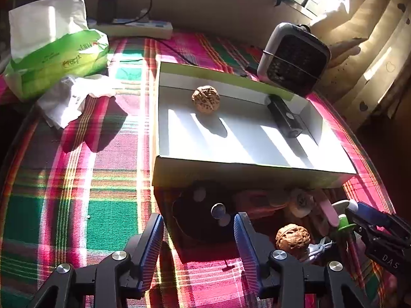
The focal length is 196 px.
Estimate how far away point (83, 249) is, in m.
0.10
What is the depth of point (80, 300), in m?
0.06
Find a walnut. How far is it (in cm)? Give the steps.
Pixel: (205, 99)
Endpoints: (194, 105), (218, 93)
Span in the image = sqrt((218 - 194)**2 + (105 - 93)**2) = 27 px
Actual span ~ 2.8 cm
Depth = focal length * actual span / span in the image = 196 * 2.8 / 27 = 20.3 cm
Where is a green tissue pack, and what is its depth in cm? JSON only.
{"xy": [56, 47], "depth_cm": 16.0}
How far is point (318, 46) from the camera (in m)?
0.24
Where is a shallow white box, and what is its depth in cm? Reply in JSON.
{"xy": [249, 171], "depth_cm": 14.3}
